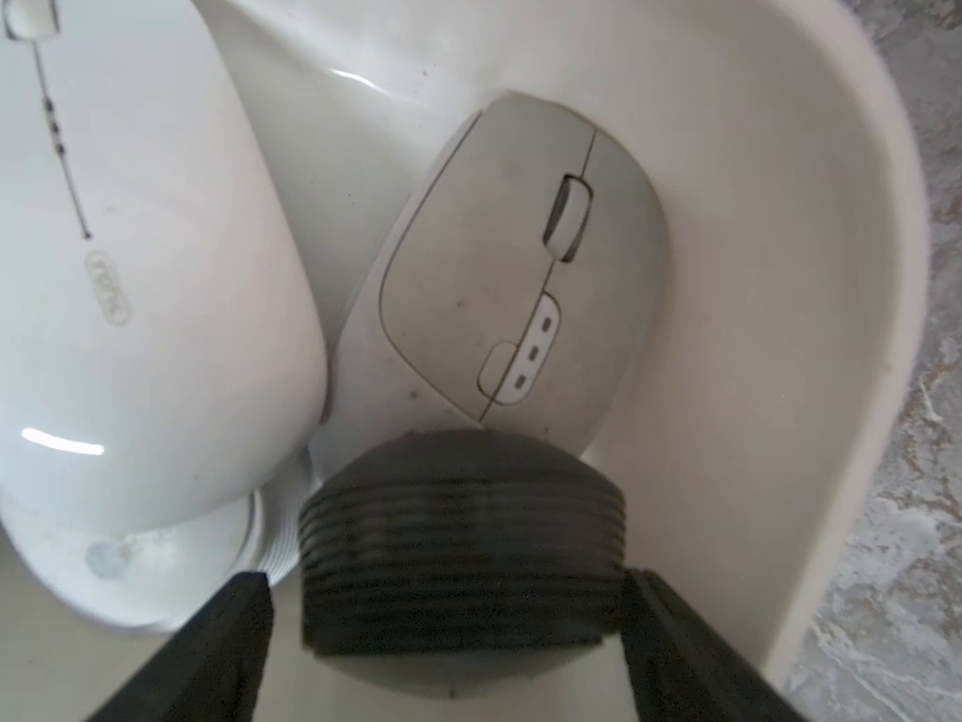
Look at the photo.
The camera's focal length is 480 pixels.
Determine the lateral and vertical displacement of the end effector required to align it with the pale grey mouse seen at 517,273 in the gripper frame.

Move 13 millimetres to the right and 54 millimetres up.

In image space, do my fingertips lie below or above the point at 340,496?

The fingertips appear below the point at 340,496 in the photo.

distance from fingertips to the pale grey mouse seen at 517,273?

61 millimetres away.

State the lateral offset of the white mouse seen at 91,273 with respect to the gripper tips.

Best guess: 56 millimetres to the left.

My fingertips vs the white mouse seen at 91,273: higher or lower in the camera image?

The fingertips are lower in the camera image.

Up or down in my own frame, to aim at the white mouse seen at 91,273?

Up, toward the white mouse seen at 91,273.

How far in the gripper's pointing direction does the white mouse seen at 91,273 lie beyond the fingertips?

6 millimetres or so.

